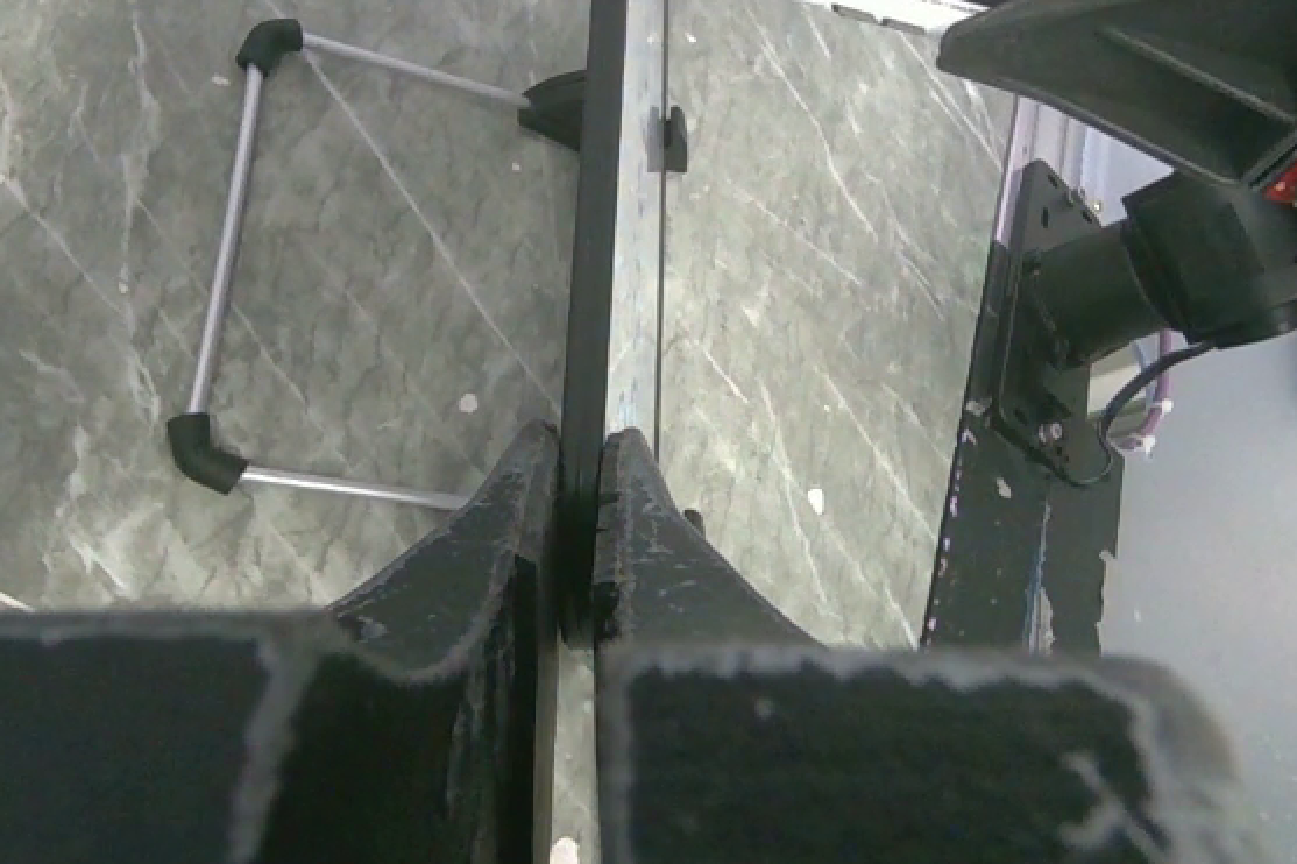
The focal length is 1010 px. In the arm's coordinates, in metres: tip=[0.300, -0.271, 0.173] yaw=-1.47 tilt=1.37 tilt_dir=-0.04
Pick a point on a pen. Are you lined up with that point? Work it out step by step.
Pen: pixel (890, 5)
Going straight down, the gripper lands at: (263, 601)
Offset right in the picture ≈ 0.078 m
Offset up in the picture ≈ 0.125 m
Picture right, in the arm's axes = (cos(yaw), sin(yaw)) = (cos(-1.47), sin(-1.47)) = (0.101, -0.995)
Picture up, in the arm's axes = (-sin(yaw), cos(yaw)) = (0.995, 0.101)
Move = offset right × picture right + offset up × picture up = 0.078 × (0.101, -0.995) + 0.125 × (0.995, 0.101) = (0.132, -0.065) m
Target = tip + move = (0.300, -0.271) + (0.132, -0.065) = (0.432, -0.336) m
Distance to move = √(0.132² + (-0.065)²) = 0.147 m
Lined up (within 0.02 m)? 0.147 ≥ 0.02, so no
